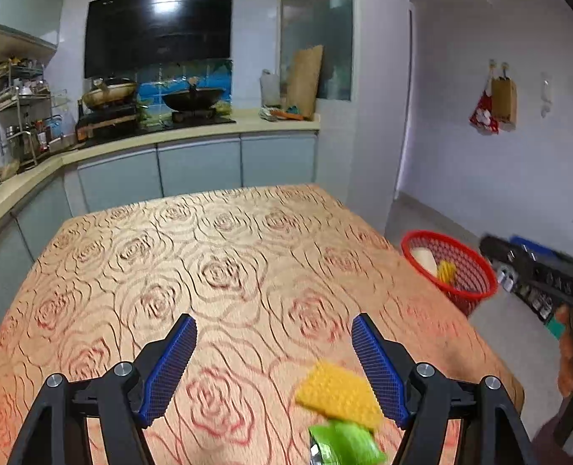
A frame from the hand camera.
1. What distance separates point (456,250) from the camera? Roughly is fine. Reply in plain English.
Depth: 464 mm.
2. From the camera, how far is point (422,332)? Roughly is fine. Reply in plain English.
It's 255 mm away.
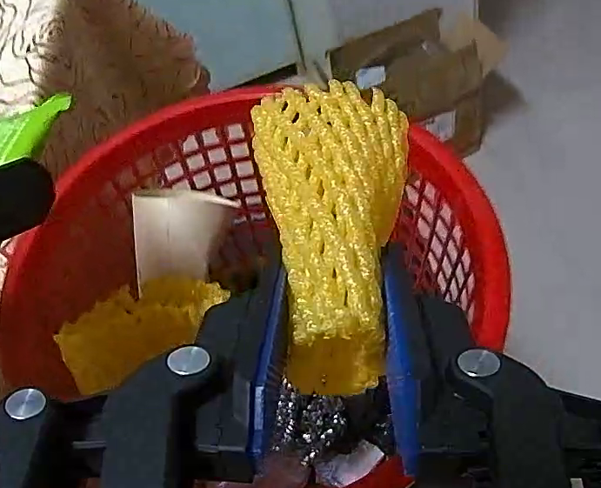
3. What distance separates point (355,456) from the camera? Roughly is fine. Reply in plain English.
Depth: 250 mm.
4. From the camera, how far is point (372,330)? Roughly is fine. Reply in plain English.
It's 105 mm away.
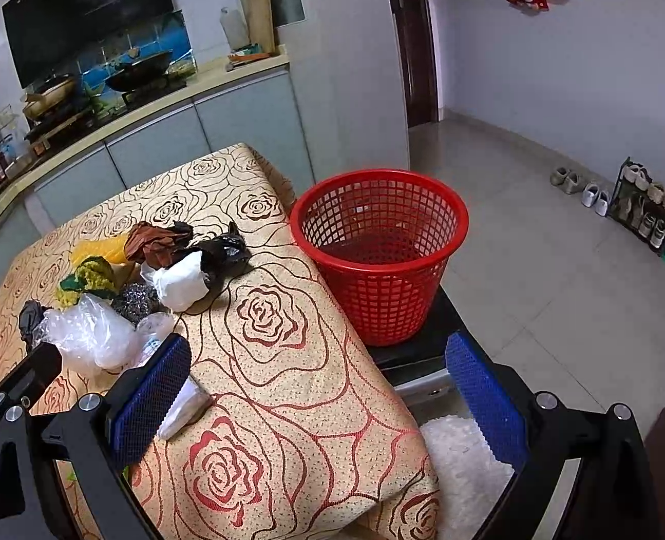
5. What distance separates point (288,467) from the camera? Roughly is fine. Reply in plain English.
Depth: 174 mm.
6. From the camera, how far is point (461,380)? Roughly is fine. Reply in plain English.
It's 100 mm away.
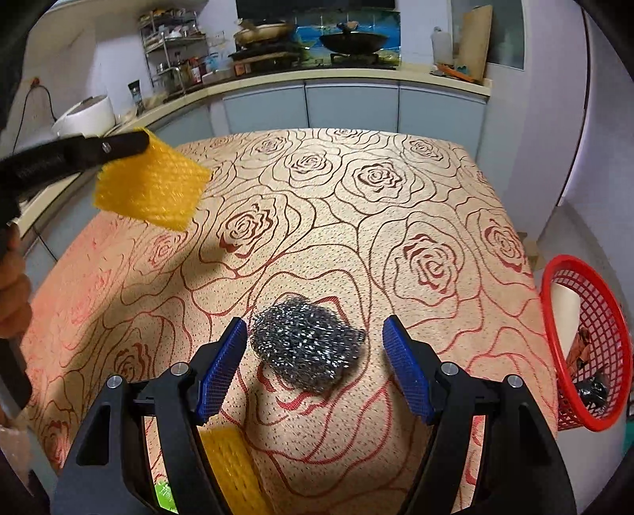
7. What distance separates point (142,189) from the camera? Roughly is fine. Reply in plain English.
Depth: 130 mm.
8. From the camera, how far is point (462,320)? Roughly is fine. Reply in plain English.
It's 144 mm away.
